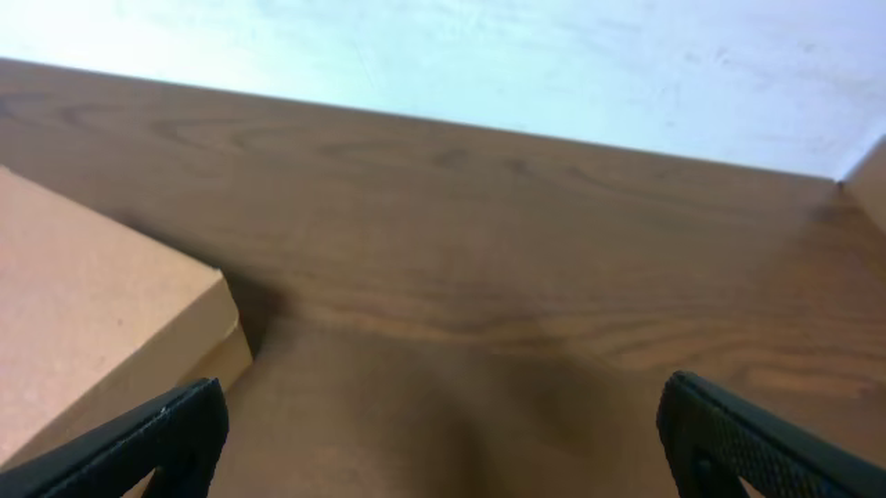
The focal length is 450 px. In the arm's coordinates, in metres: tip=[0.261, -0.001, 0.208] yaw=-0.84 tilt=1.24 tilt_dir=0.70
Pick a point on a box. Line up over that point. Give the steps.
Box: pixel (121, 323)
Spot straight below the gripper: below the picture
Gap right in the picture ≈ -0.154 m
Gap up in the picture ≈ 0.094 m
Picture right, in the arm's axes = (cos(yaw), sin(yaw)) = (cos(-0.84), sin(-0.84)) = (0.667, -0.745)
Picture up, in the arm's axes = (-sin(yaw), cos(yaw)) = (0.745, 0.667)
Move = gap right × picture right + gap up × picture up = -0.154 × (0.667, -0.745) + 0.094 × (0.745, 0.667) = (-0.033, 0.177) m
New position = tip + move = (0.261, -0.001) + (-0.033, 0.177) = (0.228, 0.176) m
Distance to move = √((-0.033)² + 0.177²) = 0.180 m
Already lined up (within 0.02 m)? 0.180 ≥ 0.02, so no
